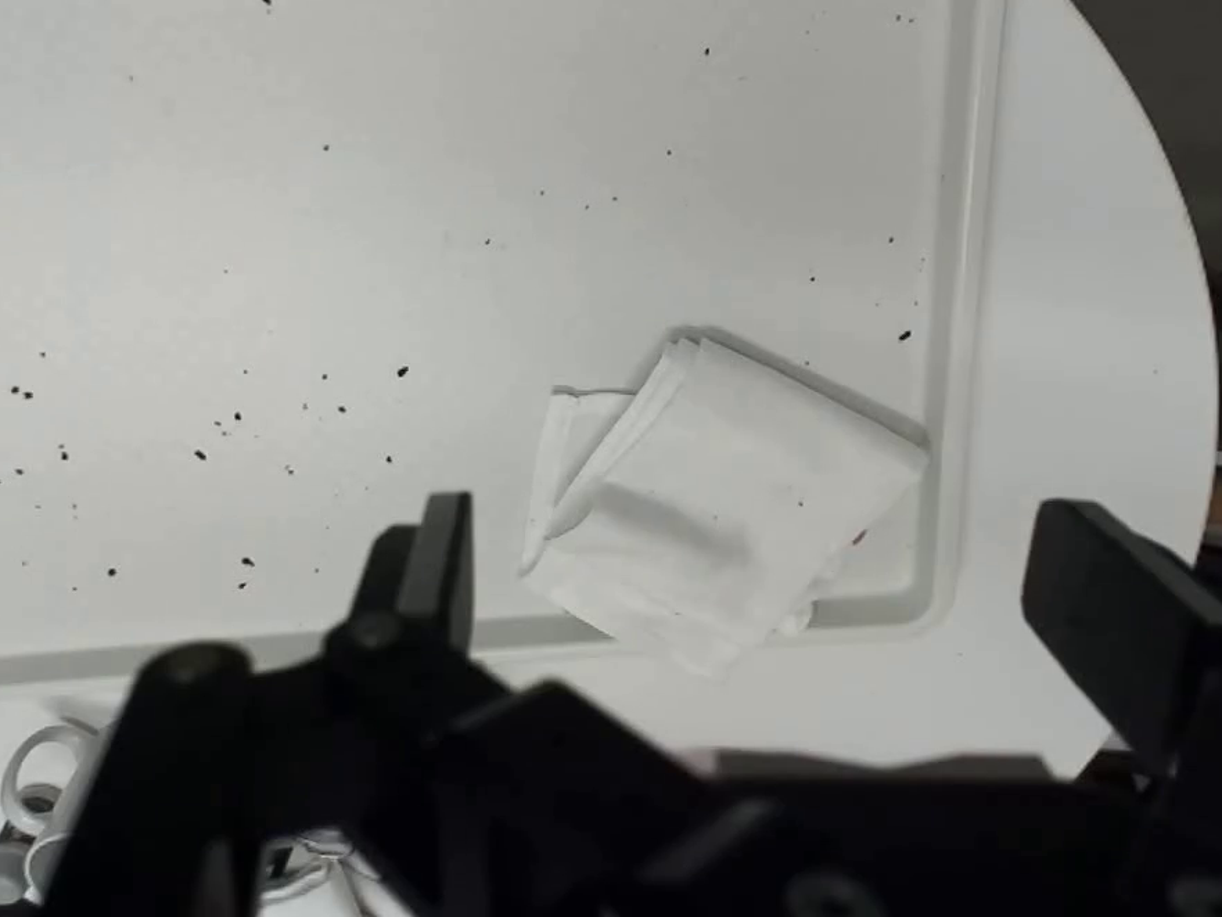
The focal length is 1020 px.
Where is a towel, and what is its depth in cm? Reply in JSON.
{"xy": [735, 460], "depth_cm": 56.5}
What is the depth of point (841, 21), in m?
0.472
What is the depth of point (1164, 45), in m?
1.313
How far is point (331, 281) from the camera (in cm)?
53.3
